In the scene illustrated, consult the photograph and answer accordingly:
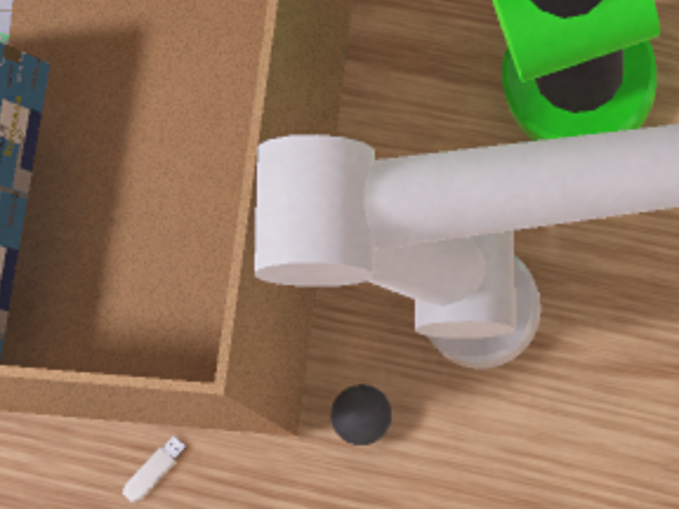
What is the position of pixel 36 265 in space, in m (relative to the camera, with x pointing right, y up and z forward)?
(-0.218, -0.007, 1.312)

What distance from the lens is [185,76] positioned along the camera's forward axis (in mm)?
1324

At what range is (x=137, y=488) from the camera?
1.256 m

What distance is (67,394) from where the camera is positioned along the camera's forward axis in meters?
1.135

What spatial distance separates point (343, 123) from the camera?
1.298 meters

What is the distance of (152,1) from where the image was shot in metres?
1.342

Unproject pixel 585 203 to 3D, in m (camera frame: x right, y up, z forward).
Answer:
(0.141, 0.029, 0.989)

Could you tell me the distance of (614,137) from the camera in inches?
39.41

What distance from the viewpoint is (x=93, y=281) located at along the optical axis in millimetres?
1302

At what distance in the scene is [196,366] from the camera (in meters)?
1.274

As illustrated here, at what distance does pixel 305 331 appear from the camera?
4.099 feet
